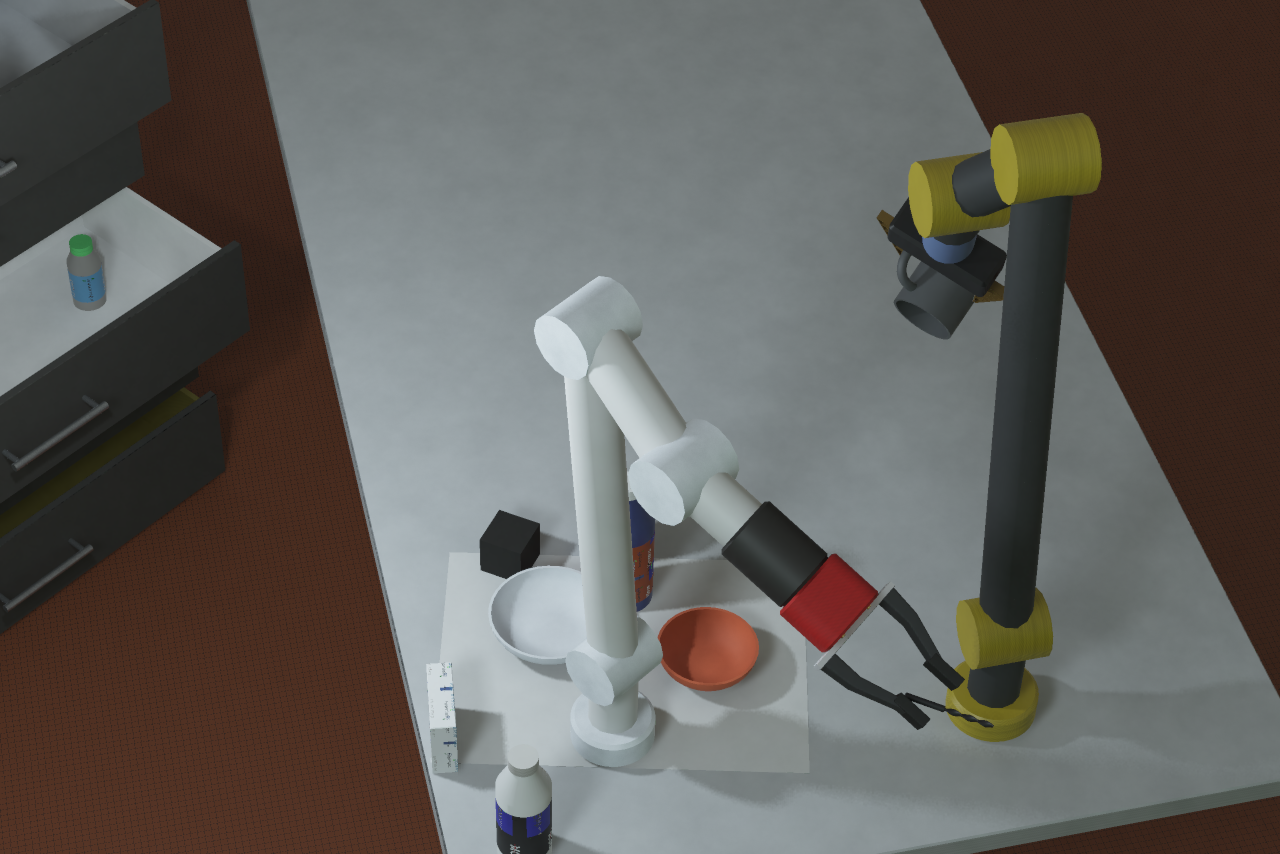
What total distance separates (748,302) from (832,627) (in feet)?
3.251

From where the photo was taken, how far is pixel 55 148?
3.343m

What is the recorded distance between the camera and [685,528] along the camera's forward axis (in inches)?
119.62

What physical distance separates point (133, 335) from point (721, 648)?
3.213ft

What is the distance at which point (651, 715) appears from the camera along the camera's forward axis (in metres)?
2.806

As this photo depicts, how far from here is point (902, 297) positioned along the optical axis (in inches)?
110.42

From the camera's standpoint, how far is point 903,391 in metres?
3.199

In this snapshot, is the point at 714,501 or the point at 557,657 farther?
the point at 557,657

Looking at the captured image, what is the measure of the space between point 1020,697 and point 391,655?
3.733 feet

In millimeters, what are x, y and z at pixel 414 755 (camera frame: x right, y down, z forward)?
(-295, 430, 3588)

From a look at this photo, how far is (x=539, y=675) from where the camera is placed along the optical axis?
2.885 metres

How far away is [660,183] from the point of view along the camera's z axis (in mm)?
3454

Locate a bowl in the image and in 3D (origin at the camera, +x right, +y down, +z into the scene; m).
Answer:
(539,614), at (-0.108, 0.201, 2.939)

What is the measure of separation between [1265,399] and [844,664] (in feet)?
6.220

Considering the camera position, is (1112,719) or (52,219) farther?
(52,219)

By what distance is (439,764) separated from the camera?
278.1 cm

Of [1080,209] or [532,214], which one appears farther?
[1080,209]

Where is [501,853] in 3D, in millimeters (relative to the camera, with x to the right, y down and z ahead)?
(-137, 421, 2707)

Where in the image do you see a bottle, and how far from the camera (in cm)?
(523,804), 263.5 cm
